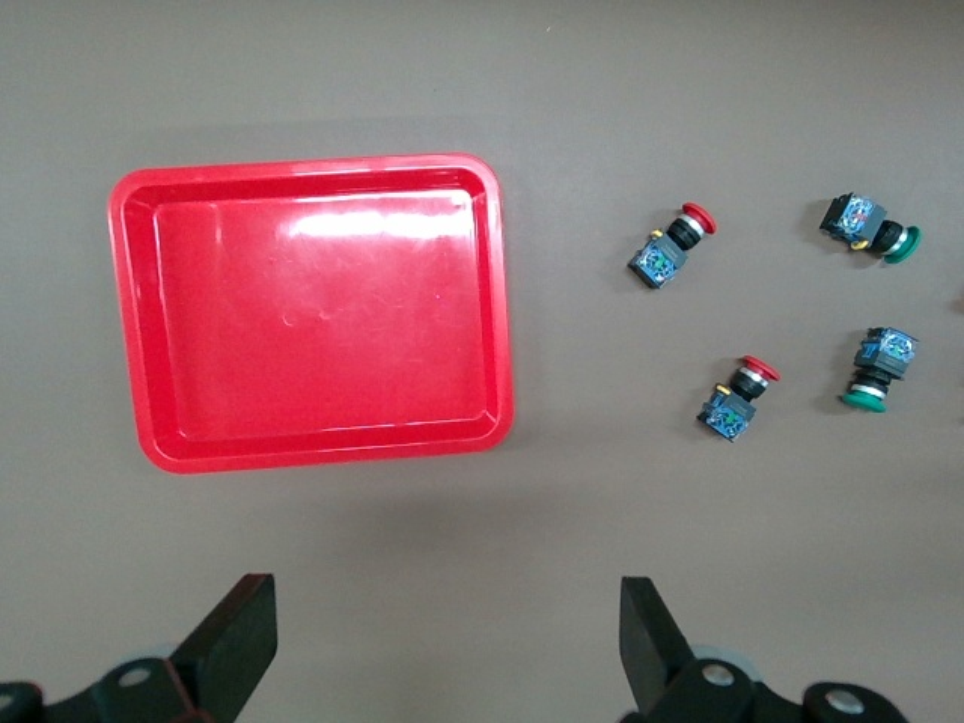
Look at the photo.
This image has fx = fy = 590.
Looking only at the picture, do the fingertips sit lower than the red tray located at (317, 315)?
Yes.

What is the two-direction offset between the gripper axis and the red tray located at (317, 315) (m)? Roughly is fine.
I'd say 0.15 meters left and 0.08 meters up.

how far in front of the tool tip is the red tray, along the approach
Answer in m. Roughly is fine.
0.38 meters in the pointing direction.

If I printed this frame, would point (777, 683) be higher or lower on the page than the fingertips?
In the frame, point (777, 683) appears lower than the fingertips.

